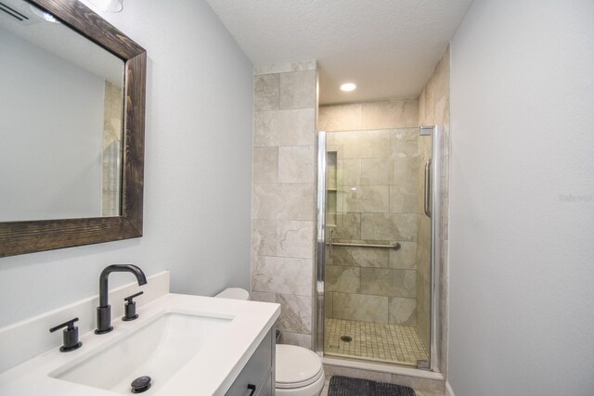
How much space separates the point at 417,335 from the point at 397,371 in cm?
42

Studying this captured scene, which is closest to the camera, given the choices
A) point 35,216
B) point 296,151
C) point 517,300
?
point 35,216

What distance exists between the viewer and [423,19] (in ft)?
5.23

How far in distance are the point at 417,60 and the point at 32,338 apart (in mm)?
2606

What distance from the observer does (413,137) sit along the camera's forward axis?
214cm

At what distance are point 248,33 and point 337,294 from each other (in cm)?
220

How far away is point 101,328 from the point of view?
2.70 ft

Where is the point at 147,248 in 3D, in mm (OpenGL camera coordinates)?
(-625, -209, -1085)

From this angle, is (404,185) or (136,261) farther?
(404,185)

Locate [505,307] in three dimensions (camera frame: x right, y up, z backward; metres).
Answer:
(0.88, -0.46, -1.09)

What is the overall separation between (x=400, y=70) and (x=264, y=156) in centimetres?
138

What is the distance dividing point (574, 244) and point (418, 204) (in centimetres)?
142

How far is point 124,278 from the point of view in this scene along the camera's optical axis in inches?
38.6

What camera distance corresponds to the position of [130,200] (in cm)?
99

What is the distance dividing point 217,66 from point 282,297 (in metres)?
1.74

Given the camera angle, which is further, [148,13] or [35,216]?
[148,13]

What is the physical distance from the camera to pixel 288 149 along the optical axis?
2100 millimetres

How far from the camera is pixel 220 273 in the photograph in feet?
5.49

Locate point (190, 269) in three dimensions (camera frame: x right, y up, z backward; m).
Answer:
(-0.56, -0.38, -1.37)

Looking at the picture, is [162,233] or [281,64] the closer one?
[162,233]

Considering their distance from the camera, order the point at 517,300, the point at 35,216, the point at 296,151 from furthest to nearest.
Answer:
the point at 296,151 > the point at 517,300 > the point at 35,216

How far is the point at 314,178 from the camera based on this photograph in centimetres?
207

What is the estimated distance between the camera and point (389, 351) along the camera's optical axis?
2.13m
